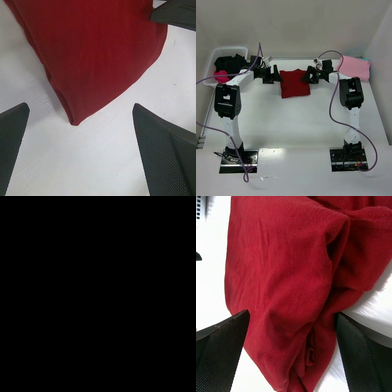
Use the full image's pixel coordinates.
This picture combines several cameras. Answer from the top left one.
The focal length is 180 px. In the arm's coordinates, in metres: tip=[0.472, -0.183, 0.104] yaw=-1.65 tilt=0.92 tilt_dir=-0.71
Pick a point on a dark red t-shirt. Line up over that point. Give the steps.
Dark red t-shirt: pixel (86, 33)
Spot straight below the gripper: (36, 88)
Offset right in the picture ≈ 0.046 m
Offset up in the picture ≈ 0.064 m
Picture right, in the arm's axes = (cos(yaw), sin(yaw)) = (cos(-1.65), sin(-1.65)) = (-0.079, -0.997)
Picture up, in the arm's axes = (-sin(yaw), cos(yaw)) = (0.997, -0.079)
Move = offset right * picture right + offset up * picture up = 0.046 * (-0.079, -0.997) + 0.064 * (0.997, -0.079) = (0.060, -0.051) m
Target = tip + move = (0.472, -0.183) + (0.060, -0.051) = (0.532, -0.234) m
Distance to move = sqrt(0.060^2 + (-0.051)^2) = 0.079 m
Lined up to begin with (within 0.02 m)? 0.079 >= 0.02, so no
